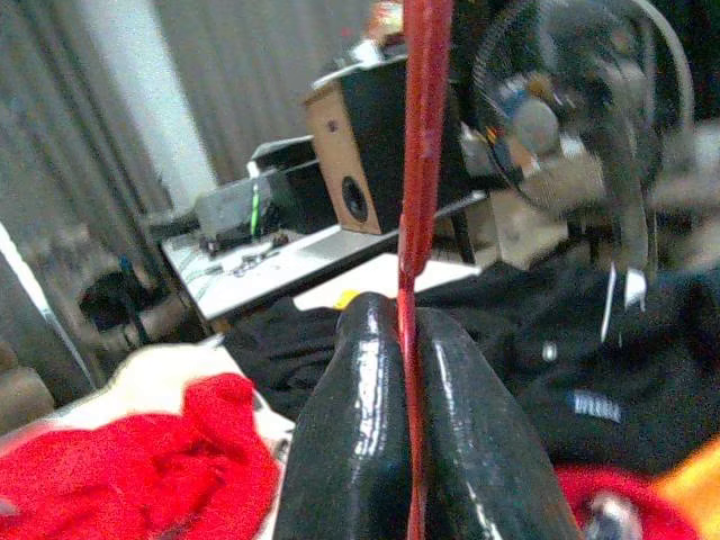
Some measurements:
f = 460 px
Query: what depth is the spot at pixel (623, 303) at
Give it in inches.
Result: about 14.4 in
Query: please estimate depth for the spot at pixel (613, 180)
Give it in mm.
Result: about 874 mm
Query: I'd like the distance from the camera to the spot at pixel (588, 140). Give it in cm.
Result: about 86.9 cm
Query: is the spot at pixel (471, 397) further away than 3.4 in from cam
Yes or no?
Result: no
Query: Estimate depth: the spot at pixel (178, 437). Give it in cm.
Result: about 34.5 cm
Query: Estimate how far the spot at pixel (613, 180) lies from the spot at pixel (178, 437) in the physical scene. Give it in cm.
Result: about 87.2 cm
